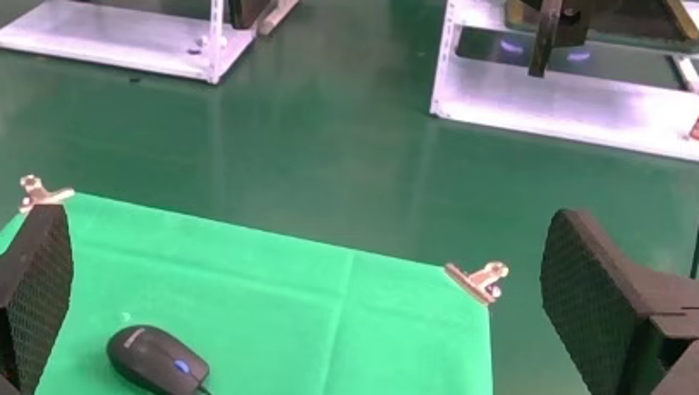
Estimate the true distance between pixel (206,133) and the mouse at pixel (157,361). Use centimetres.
~177.0 centimetres

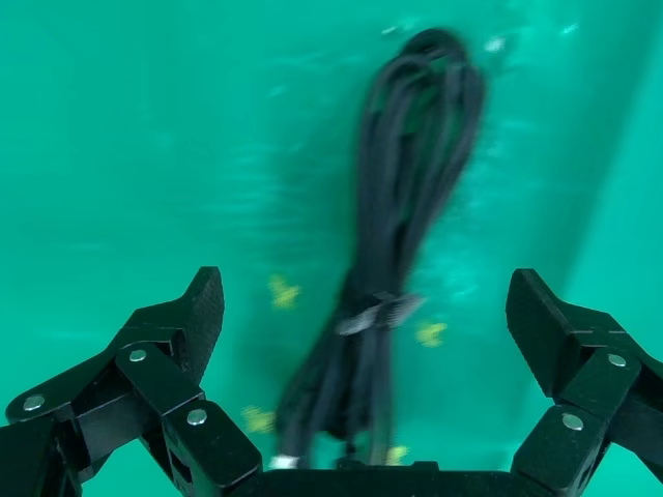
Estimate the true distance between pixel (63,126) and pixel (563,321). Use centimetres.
~19.0 centimetres

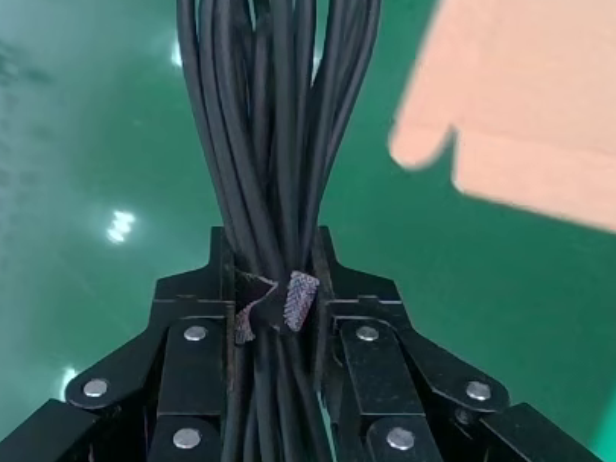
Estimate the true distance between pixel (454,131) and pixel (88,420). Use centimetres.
~46.1 centimetres

